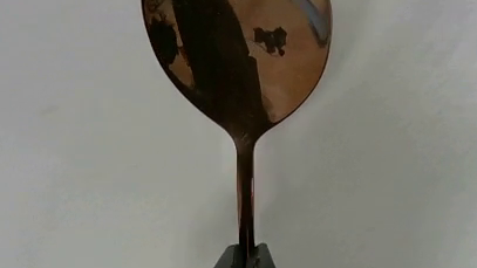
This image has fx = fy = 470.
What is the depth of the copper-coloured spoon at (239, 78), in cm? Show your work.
Physical size: about 3.4 cm
Endpoints: (190, 101), (329, 39)
Apparent size = sqrt((329 - 190)^2 + (101 - 39)^2) = 152 px
Distance from the camera = focal length * physical size / apparent size = 470 * 3.4 / 152 = 10.5 cm
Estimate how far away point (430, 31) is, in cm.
14.2
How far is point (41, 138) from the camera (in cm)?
17.6
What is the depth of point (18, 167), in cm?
18.4
